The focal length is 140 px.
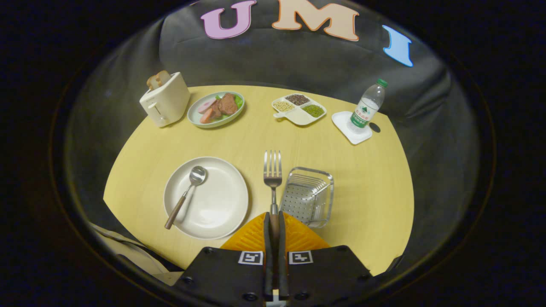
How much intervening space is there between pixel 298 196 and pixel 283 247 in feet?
0.745

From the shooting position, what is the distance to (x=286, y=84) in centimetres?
57.9

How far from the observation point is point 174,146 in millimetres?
365

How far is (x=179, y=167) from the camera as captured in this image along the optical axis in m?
0.280

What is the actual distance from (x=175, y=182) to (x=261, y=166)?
0.225 meters

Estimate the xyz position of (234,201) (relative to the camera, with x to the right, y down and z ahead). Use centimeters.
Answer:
(-8.9, 10.7, 28.2)

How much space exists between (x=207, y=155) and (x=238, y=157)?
0.292 ft

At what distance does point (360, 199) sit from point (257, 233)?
1.032ft

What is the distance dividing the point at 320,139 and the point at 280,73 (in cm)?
42.3

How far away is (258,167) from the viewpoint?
0.342m

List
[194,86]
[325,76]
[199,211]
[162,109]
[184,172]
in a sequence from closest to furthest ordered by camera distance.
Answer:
[199,211] < [184,172] < [162,109] < [325,76] < [194,86]

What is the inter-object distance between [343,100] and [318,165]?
45.8 centimetres

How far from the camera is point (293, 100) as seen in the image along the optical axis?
469mm

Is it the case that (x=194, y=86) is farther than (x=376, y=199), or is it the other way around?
(x=194, y=86)

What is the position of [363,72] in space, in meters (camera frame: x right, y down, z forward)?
(0.372, -0.422, 0.391)

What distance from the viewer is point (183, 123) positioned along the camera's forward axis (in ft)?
1.389

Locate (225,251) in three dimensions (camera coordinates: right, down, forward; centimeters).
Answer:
(-3.0, 6.3, 6.2)

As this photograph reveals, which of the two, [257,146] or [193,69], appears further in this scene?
[193,69]

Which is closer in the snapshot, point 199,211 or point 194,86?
point 199,211

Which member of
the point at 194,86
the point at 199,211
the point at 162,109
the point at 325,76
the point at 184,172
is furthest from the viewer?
the point at 194,86

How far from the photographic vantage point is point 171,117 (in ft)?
1.260

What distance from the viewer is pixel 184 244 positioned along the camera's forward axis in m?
0.219

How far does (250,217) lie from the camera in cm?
27.2
